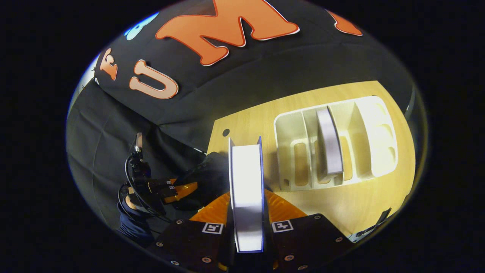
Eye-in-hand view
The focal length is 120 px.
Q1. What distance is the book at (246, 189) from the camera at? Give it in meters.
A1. 0.125 m

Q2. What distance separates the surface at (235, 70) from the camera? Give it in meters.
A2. 0.410 m

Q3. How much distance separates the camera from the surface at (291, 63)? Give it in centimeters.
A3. 35.2 cm

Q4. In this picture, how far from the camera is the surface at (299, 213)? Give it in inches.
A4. 3.0 in

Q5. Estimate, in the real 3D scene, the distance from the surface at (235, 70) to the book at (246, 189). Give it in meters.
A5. 0.471 m

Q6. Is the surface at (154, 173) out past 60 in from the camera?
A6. no

